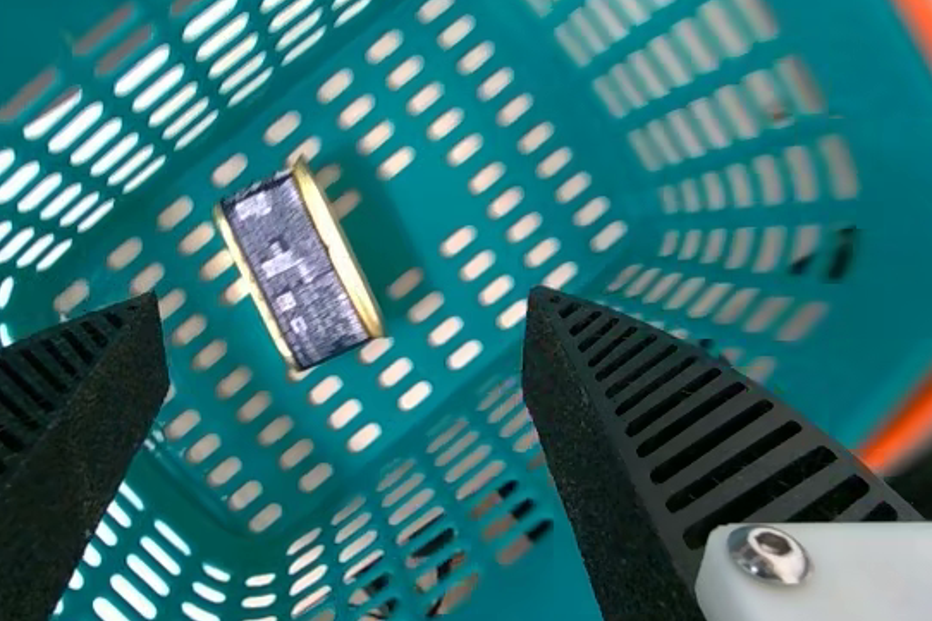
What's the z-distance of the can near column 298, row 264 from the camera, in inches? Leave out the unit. 12.6
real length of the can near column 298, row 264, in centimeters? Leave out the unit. 9.2
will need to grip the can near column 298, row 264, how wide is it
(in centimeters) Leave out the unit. 5.1
